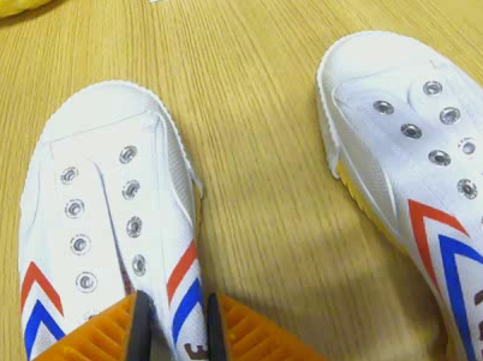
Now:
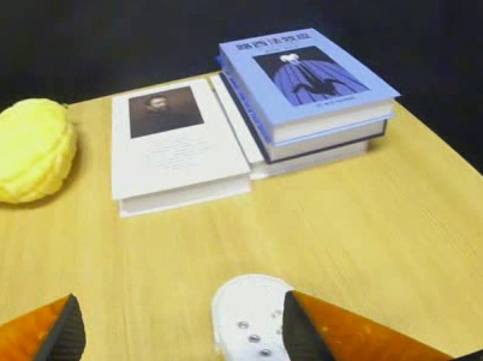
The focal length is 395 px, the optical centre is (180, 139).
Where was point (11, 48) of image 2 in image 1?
out of view
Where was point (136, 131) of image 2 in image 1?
out of view
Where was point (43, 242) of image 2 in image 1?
[46, 52]
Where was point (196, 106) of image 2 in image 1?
out of view
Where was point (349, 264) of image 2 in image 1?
out of view
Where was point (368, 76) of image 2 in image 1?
out of view
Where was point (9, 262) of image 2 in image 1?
out of view
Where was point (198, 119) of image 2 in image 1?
out of view
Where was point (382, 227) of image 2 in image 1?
out of view
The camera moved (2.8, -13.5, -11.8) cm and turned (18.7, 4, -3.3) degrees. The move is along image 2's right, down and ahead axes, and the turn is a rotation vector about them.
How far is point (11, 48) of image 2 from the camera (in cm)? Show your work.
In image 1: out of view, so can't triangulate
Depth by eye ≈ 77.2 cm
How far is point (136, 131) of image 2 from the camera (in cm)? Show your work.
In image 1: out of view, so can't triangulate
Depth by eye ≈ 58.1 cm
